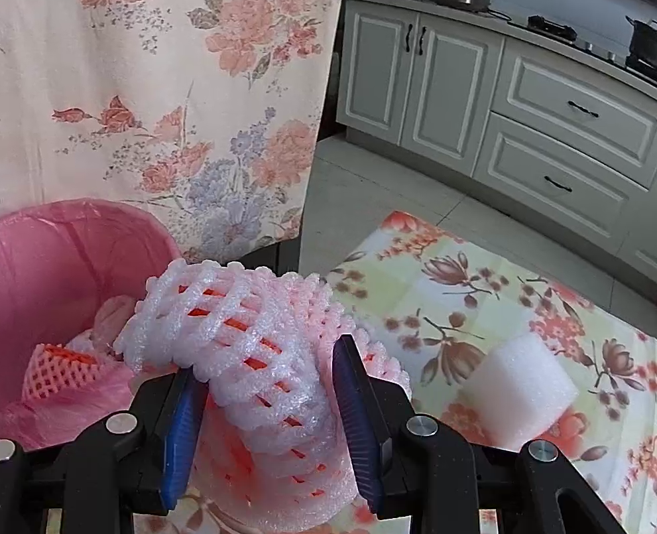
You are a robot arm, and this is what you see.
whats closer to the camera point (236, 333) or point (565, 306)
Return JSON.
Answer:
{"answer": "point (236, 333)"}
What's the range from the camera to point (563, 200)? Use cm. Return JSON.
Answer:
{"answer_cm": 146.1}
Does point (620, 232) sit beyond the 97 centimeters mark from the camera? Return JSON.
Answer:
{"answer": true}
